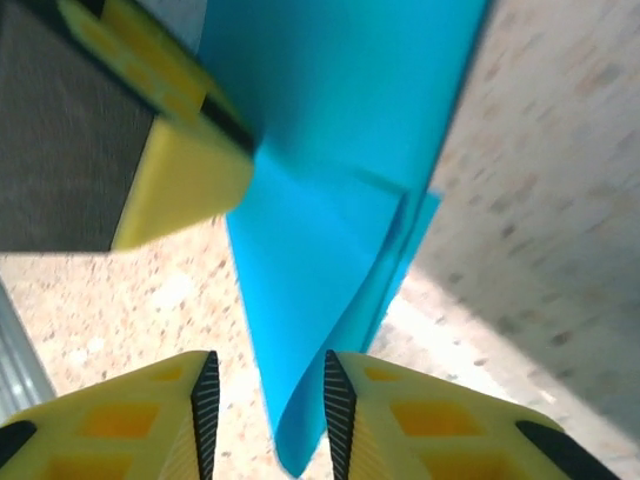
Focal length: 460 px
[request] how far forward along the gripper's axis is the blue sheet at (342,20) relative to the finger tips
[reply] 6 cm
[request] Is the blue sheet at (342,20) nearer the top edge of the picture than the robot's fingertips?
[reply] yes
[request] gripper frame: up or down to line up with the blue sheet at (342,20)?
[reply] up
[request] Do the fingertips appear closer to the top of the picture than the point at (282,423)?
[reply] yes
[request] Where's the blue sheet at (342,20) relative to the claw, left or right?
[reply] right
